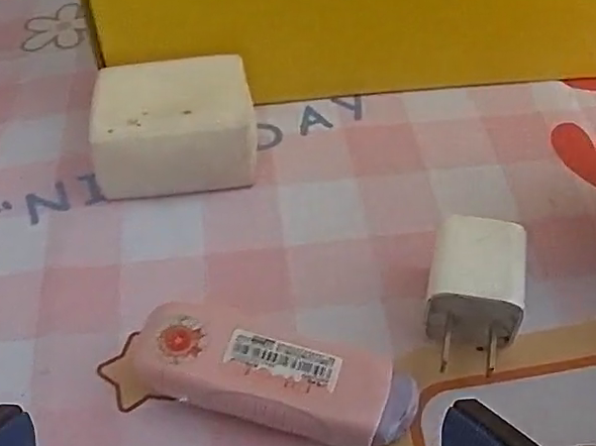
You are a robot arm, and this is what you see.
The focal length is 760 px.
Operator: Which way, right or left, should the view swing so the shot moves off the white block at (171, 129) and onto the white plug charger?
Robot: right
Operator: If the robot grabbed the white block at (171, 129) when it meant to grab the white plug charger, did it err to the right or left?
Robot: left
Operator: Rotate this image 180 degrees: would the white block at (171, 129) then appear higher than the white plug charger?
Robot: no
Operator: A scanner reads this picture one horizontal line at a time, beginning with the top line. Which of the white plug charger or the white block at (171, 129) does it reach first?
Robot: the white block
